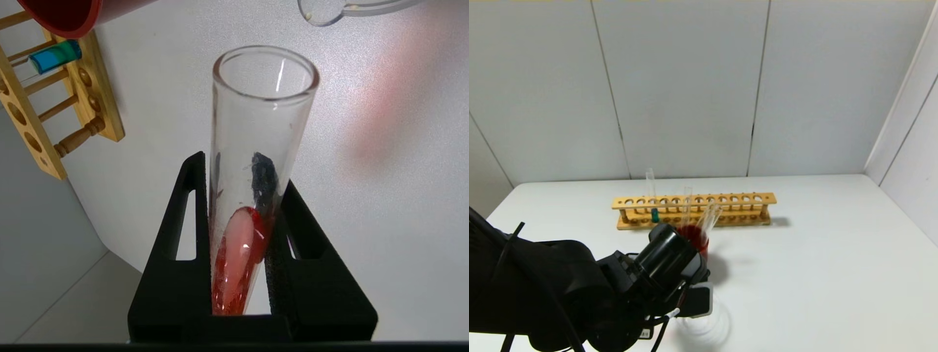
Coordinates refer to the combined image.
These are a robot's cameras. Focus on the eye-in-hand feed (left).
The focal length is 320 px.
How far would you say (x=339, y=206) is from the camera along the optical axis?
24.0 centimetres

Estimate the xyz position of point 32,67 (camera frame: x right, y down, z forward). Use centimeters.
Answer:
(-17.4, -9.4, 25.4)

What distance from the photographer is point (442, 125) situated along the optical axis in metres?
0.168

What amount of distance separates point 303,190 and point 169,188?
0.172 m

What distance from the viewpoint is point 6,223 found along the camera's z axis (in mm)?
488

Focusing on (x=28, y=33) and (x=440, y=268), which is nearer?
(x=440, y=268)

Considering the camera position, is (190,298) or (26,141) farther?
(26,141)

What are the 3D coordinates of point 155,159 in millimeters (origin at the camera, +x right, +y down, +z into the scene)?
(-88, -18, 343)

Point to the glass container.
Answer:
(350, 8)

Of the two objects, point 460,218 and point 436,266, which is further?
point 436,266

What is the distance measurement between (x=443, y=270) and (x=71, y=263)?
654mm

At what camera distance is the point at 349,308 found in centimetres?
7.0

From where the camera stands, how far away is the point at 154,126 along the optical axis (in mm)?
306

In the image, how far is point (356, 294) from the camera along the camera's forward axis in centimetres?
7.3

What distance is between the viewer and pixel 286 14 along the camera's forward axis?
17.5 cm

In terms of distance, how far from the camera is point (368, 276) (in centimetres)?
26.9

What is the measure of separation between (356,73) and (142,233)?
431mm

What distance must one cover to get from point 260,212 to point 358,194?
15.3 cm
